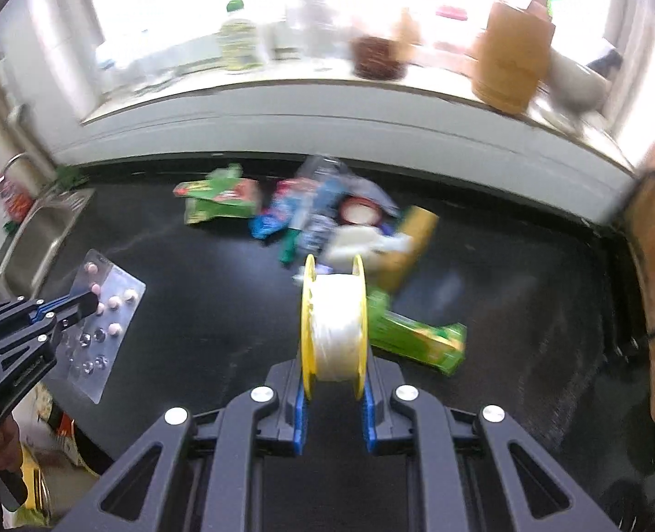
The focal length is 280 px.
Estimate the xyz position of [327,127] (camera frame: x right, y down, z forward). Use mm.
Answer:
(0, -196, 366)

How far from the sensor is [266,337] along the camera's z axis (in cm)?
31.8

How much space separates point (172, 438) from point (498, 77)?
38.8 centimetres

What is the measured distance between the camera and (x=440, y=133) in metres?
0.32

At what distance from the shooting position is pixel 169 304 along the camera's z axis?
0.35m

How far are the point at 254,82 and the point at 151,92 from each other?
0.782 ft

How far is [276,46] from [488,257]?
1.479ft

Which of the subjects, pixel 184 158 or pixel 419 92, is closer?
pixel 419 92

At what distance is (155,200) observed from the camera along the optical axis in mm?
461

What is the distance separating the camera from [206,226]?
41.2 cm

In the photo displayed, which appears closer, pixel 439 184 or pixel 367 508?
pixel 367 508

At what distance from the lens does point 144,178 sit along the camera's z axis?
506mm

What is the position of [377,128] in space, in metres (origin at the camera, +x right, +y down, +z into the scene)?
(0.066, -0.187, 0.346)

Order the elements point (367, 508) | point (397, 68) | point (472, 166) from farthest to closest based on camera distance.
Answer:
point (472, 166)
point (397, 68)
point (367, 508)

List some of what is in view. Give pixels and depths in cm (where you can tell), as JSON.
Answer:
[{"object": "wooden utensil holder", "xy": [512, 63], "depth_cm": 19.5}, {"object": "tap", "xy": [1, 177]}, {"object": "brown scrubber", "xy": [375, 58], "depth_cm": 27.2}, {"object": "bottle", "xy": [240, 44], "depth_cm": 29.3}, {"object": "bright window sill", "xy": [287, 75]}]

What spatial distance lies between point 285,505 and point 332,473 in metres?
0.07

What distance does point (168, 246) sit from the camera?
0.40 metres

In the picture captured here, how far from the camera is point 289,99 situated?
33.6cm
